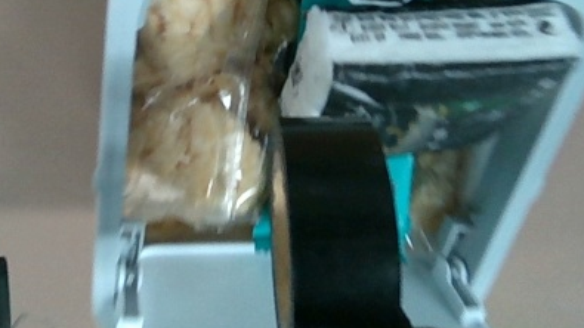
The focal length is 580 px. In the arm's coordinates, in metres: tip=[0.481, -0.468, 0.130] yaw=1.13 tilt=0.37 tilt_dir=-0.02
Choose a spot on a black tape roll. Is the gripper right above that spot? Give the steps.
Black tape roll: at (334, 243)
Where the gripper would land: (166, 225)
Gap right in the picture ≈ 0.029 m
Gap up in the picture ≈ 0.048 m, ignoring height (the point only appears below the landing spot because of the viewpoint)
Picture right, in the arm's axes = (cos(yaw), sin(yaw)) = (cos(1.13), sin(1.13)) = (0.427, 0.904)
Picture up, in the arm's axes = (-sin(yaw), cos(yaw)) = (-0.904, 0.427)
Move = gap right · picture right + gap up · picture up = 0.029 · (0.427, 0.904) + 0.048 · (-0.904, 0.427) = (-0.031, 0.047) m
New position = tip + move = (0.481, -0.468) + (-0.031, 0.047) = (0.450, -0.421) m
Length of the move = √((-0.031)² + 0.047²) = 0.056 m
Lined up (within 0.02 m)? 0.056 ≥ 0.02, so no
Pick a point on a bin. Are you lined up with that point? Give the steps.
Bin: at (123, 14)
Where the gripper would land: (166, 225)
Gap right in the picture ≈ -0.008 m
Gap up in the picture ≈ 0.079 m
Picture right, in the arm's axes = (cos(yaw), sin(yaw)) = (cos(1.13), sin(1.13)) = (0.427, 0.904)
Picture up, in the arm's axes = (-sin(yaw), cos(yaw)) = (-0.904, 0.427)
Move = gap right · picture right + gap up · picture up = -0.008 · (0.427, 0.904) + 0.079 · (-0.904, 0.427) = (-0.075, 0.027) m
New position = tip + move = (0.481, -0.468) + (-0.075, 0.027) = (0.406, -0.441) m
Length of the move = √((-0.075)² + 0.027²) = 0.080 m
Lined up (within 0.02 m)? 0.080 ≥ 0.02, so no
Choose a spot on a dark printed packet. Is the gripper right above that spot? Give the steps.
Dark printed packet: at (460, 76)
Where the gripper would land: (166, 225)
Gap right in the picture ≈ 0.078 m
Gap up in the picture ≈ 0.061 m
Picture right, in the arm's axes = (cos(yaw), sin(yaw)) = (cos(1.13), sin(1.13)) = (0.427, 0.904)
Picture up, in the arm's axes = (-sin(yaw), cos(yaw)) = (-0.904, 0.427)
Move = gap right · picture right + gap up · picture up = 0.078 · (0.427, 0.904) + 0.061 · (-0.904, 0.427) = (-0.022, 0.097) m
New position = tip + move = (0.481, -0.468) + (-0.022, 0.097) = (0.459, -0.371) m
Length of the move = √((-0.022)² + 0.097²) = 0.099 m
Lined up (within 0.02 m)? 0.099 ≥ 0.02, so no
